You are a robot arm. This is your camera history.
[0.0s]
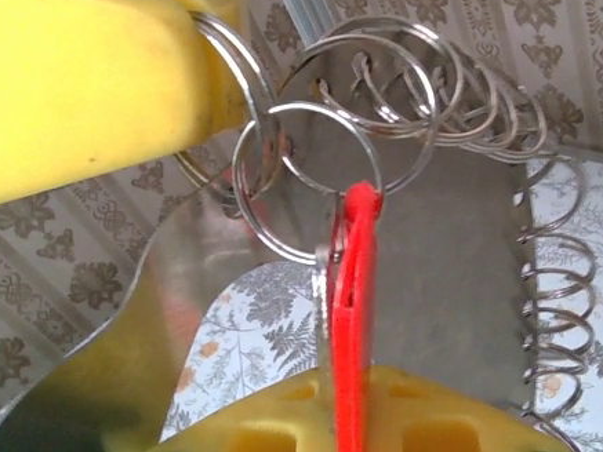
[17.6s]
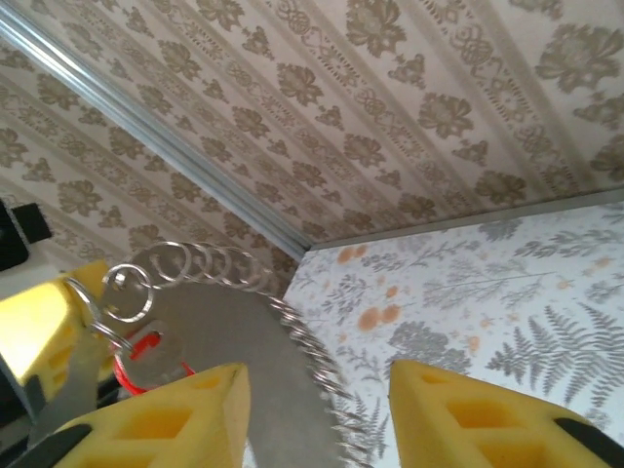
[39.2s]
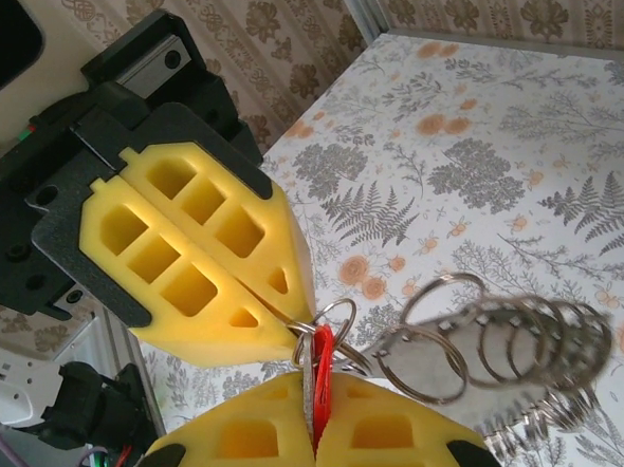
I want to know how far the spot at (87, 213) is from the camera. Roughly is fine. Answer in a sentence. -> The camera is separated from the spot at (87, 213) by 100 millimetres.
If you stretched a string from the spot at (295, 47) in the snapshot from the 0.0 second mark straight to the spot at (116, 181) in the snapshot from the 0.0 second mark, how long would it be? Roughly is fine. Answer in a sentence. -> From the spot at (295, 47) in the snapshot from the 0.0 second mark to the spot at (116, 181) in the snapshot from the 0.0 second mark it is 320 millimetres.
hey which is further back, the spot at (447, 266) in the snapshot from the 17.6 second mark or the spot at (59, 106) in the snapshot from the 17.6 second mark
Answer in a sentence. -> Measured from the camera, the farther of the spot at (447, 266) in the snapshot from the 17.6 second mark and the spot at (59, 106) in the snapshot from the 17.6 second mark is the spot at (59, 106) in the snapshot from the 17.6 second mark.
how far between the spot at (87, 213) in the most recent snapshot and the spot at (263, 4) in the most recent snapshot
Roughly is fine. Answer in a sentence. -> The spot at (87, 213) in the most recent snapshot and the spot at (263, 4) in the most recent snapshot are 740 millimetres apart.
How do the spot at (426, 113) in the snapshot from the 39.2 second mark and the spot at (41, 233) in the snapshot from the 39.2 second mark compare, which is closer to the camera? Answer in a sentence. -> Between the spot at (426, 113) in the snapshot from the 39.2 second mark and the spot at (41, 233) in the snapshot from the 39.2 second mark, the one closer to the camera is the spot at (41, 233) in the snapshot from the 39.2 second mark.
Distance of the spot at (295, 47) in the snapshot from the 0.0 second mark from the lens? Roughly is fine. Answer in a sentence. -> From the lens, the spot at (295, 47) in the snapshot from the 0.0 second mark is about 793 millimetres away.
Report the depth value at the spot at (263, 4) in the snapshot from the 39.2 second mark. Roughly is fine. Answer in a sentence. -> The spot at (263, 4) in the snapshot from the 39.2 second mark appears at a camera distance of 724 millimetres.
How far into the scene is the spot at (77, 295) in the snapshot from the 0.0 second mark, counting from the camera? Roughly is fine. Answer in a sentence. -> Relative to the camera, the spot at (77, 295) in the snapshot from the 0.0 second mark sits at a depth of 738 millimetres.
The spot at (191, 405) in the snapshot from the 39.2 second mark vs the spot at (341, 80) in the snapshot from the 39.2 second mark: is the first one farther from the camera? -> Nope.
